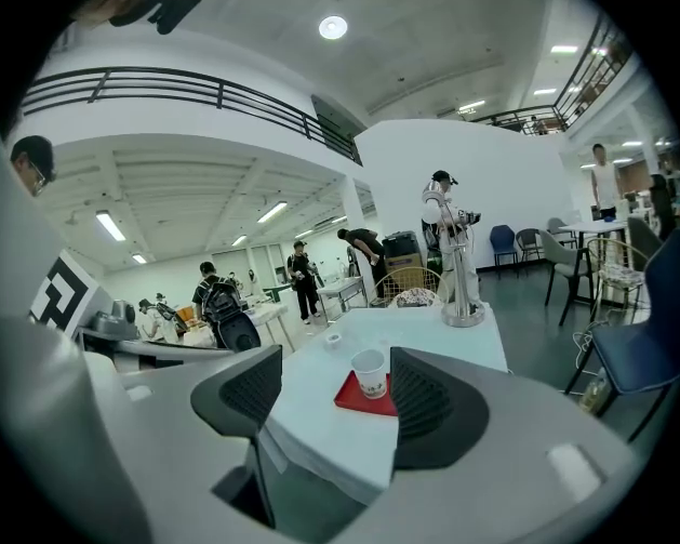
(1) Please report the distance between the lens and pixel <282, 233>. Answer in feet. Format: JSON
Solution: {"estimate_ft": 17.4}
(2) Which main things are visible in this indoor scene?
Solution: The scene includes tables, chairs, several people, a cup, a red tray, a metallic stand, ceiling lights and an upper-level railing.
(3) Could you estimate how far the cup at <370, 373> is from the camera? Answer in feet. Format: JSON
Solution: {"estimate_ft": 0.9}
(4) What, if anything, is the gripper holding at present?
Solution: It does not appear to be holding anything.
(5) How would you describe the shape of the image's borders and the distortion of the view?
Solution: Dark, rounded corners with fisheye distortion.
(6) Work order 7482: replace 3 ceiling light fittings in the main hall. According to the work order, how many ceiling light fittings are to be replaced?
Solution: The work order specifies that 3 ceiling light fittings are to be replaced.
